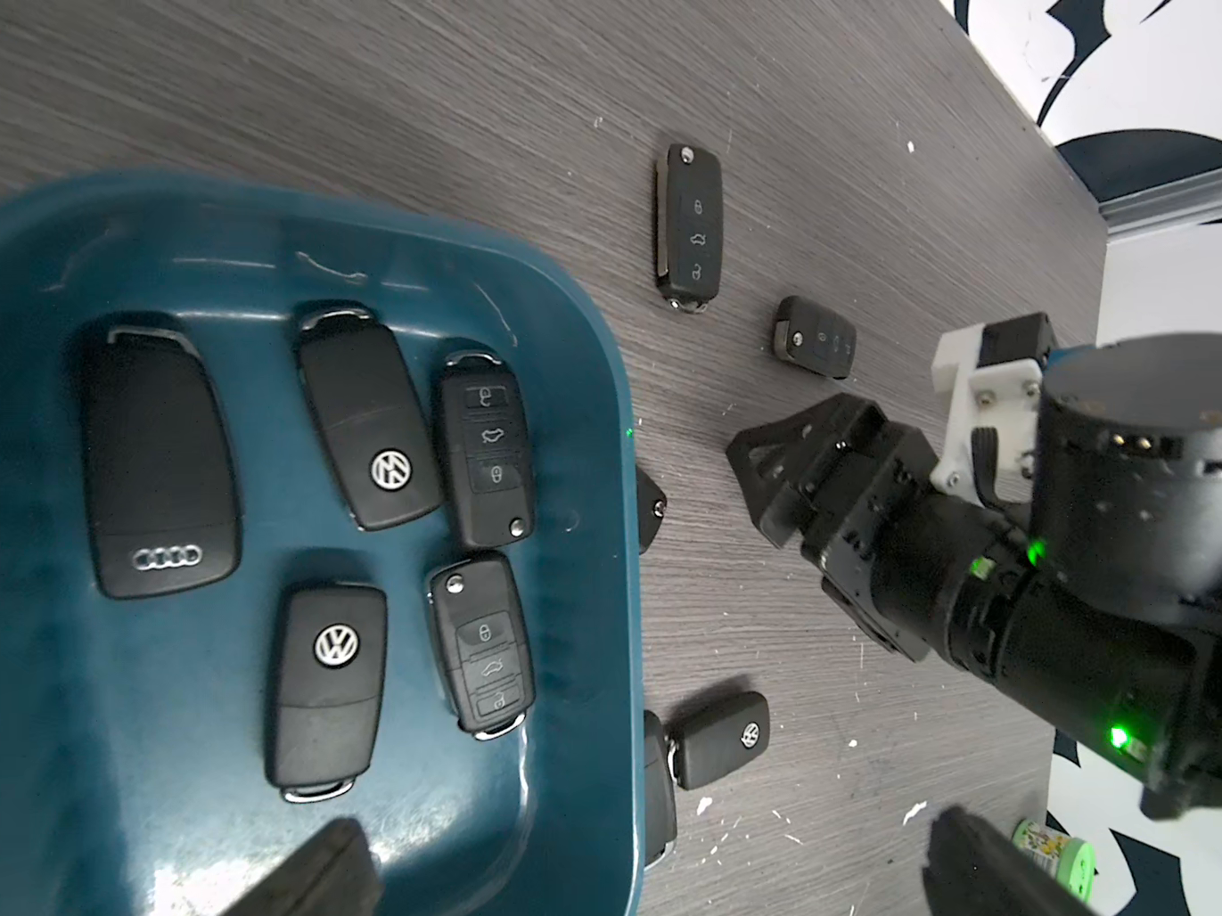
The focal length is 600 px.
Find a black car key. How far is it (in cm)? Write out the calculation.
Pixel: (477, 603)
Edge pixels: (464, 562), (503, 733)
Size in pixels = √((503 - 464)² + (733 - 562)²) = 175 px
Real size ≈ 6.7 cm
Depth = focal length · real size / size in pixels = 600 · 6.7 / 175 = 23.0 cm
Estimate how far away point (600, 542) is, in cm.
21.7
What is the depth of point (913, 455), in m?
0.235
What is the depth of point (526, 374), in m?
0.230
